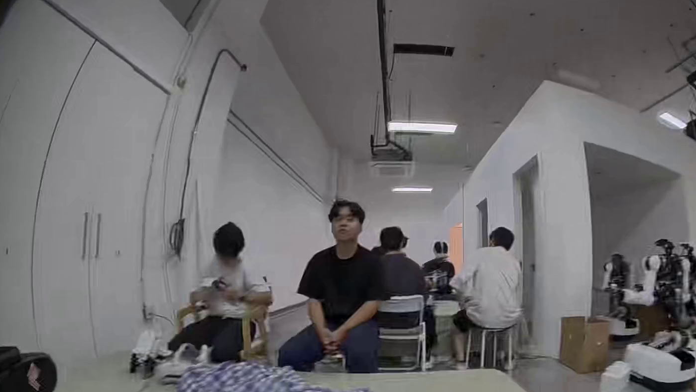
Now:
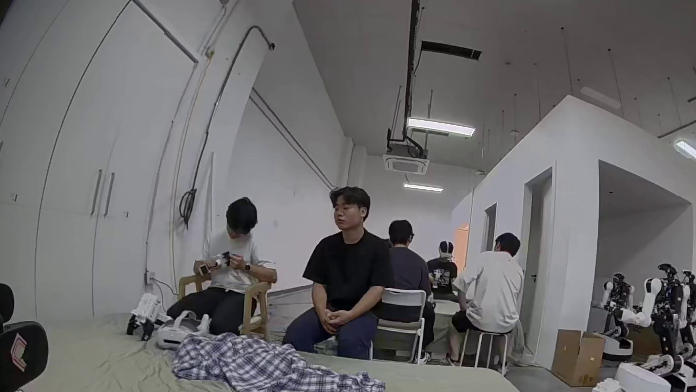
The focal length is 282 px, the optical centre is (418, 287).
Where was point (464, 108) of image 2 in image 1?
[444, 105]
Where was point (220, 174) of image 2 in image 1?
[206, 201]
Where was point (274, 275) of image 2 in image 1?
[268, 298]
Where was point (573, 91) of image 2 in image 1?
[550, 76]
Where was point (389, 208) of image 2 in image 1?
[379, 215]
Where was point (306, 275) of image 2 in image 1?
[301, 291]
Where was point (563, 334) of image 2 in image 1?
[567, 322]
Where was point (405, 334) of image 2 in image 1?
[407, 340]
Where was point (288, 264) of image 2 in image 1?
[283, 282]
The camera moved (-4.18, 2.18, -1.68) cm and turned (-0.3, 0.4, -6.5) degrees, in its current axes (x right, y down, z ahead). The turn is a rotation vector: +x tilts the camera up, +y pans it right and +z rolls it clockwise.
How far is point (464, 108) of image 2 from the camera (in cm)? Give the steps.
Same point in image 1: (444, 105)
Lens distortion: too large to triangulate
Depth ≈ 640.8 cm
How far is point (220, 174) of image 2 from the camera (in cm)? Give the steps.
Same point in image 1: (206, 201)
Lens distortion: too large to triangulate
Depth ≈ 215.9 cm
